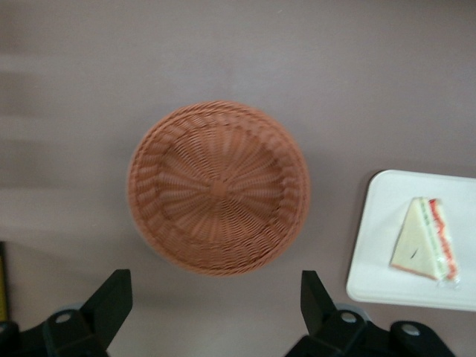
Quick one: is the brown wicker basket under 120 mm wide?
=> No.
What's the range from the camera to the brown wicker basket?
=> 503 mm.
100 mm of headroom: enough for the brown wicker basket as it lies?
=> Yes.
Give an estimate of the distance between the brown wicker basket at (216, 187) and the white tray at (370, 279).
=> 354 mm.
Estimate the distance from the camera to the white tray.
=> 565 mm.
